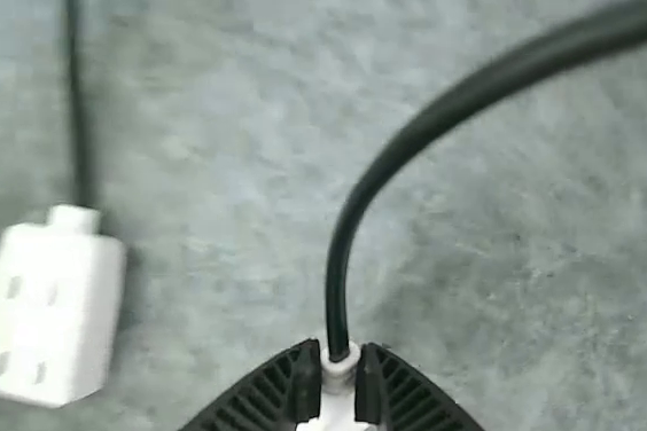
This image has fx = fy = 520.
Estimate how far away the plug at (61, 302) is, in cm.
16.1
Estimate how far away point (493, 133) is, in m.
0.162
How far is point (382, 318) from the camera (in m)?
0.172
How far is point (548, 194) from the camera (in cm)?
16.4
